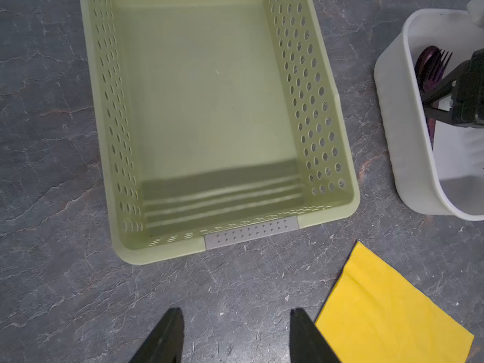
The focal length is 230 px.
The yellow paper napkin located at 393,331 sits, compared with the pale green perforated basket located at 208,99, to the right in the photo.
Vertical direction in the photo, the yellow paper napkin located at 393,331 to the pale green perforated basket located at 208,99: up.
